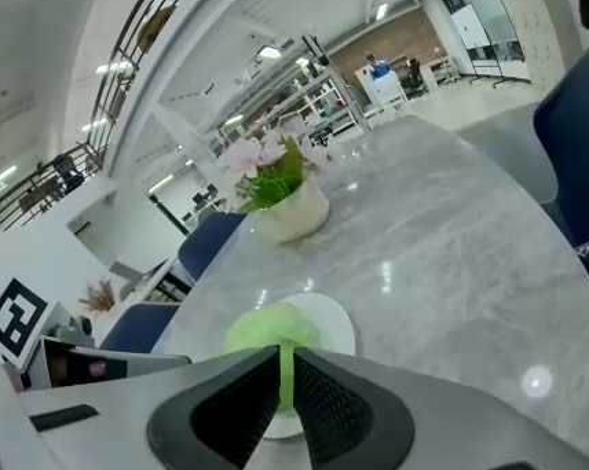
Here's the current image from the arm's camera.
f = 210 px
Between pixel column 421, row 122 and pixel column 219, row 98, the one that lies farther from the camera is pixel column 219, row 98.
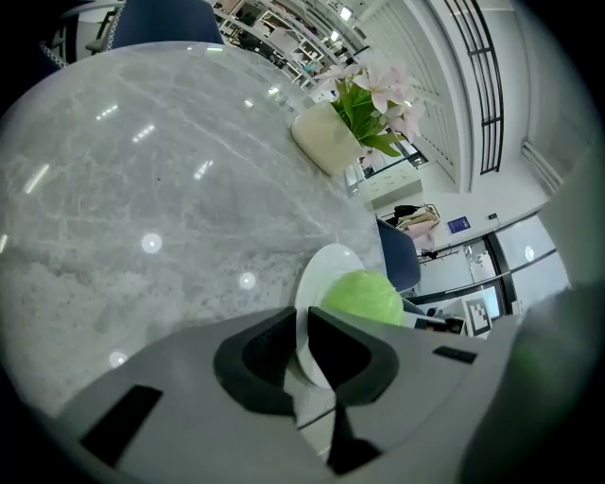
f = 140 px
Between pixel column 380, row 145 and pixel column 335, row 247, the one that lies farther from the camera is pixel column 380, row 145.
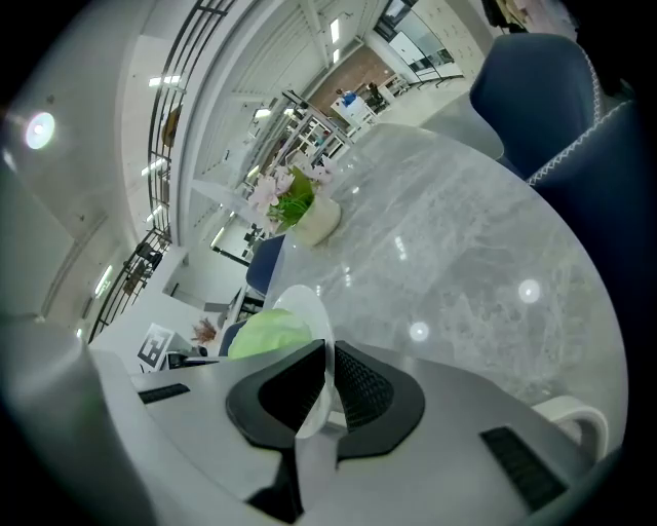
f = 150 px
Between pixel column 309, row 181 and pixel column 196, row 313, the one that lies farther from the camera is pixel column 196, row 313.
